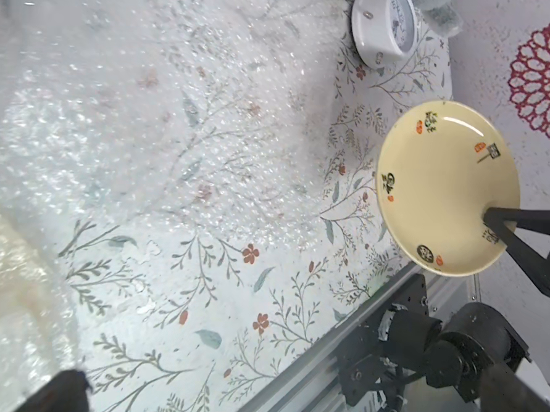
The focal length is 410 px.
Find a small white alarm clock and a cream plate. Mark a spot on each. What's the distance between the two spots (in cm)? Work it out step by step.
Small white alarm clock: pixel (383, 8), depth ≈ 45.4 cm
Cream plate: pixel (444, 163), depth ≈ 41.1 cm
Gap across the image ≈ 16.7 cm
Depth gap = 45.4 - 41.1 = 4.3 cm
Distance = sqrt(gap across the image^2 + depth gap^2) = sqrt(16.7^2 + 4.3^2) = 17.2 cm
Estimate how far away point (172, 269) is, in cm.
31.1
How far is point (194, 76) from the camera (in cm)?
32.4
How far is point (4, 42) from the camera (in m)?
0.237
